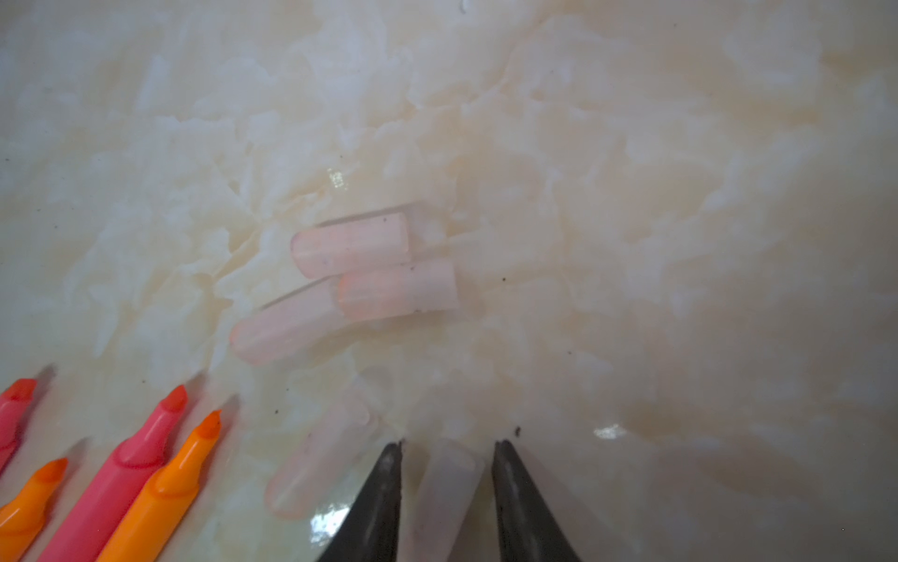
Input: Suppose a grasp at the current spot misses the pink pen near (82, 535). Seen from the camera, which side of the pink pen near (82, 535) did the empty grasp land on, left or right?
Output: Right.
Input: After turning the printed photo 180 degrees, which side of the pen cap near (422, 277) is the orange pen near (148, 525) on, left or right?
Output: Right.
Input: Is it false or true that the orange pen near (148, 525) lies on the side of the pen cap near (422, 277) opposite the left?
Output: False.
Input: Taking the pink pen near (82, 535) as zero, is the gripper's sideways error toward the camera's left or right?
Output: Right.
